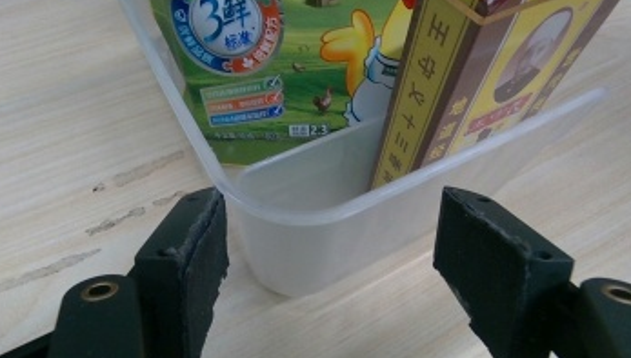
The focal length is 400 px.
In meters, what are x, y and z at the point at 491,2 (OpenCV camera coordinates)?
(0.041, -0.042, 0.096)

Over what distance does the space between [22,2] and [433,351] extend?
1.213 feet

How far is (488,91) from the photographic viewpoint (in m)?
0.127

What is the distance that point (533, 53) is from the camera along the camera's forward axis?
12.2 centimetres

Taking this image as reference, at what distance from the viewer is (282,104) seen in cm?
17.6

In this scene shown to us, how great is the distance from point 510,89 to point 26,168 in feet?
0.784

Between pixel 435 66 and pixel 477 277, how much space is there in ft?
0.208

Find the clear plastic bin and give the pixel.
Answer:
[304, 213]

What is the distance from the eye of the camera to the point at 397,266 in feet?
0.625

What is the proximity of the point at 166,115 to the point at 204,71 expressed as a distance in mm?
84

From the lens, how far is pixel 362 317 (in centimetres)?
17.6

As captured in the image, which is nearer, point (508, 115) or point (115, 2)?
point (508, 115)

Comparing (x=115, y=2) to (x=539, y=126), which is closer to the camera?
(x=539, y=126)

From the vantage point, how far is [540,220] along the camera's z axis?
210 millimetres

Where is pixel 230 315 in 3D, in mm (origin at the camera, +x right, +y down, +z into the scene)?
(-38, 61, 173)

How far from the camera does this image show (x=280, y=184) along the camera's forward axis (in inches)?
6.71

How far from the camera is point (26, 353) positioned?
58 mm

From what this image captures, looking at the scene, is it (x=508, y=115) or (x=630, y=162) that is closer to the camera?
(x=508, y=115)
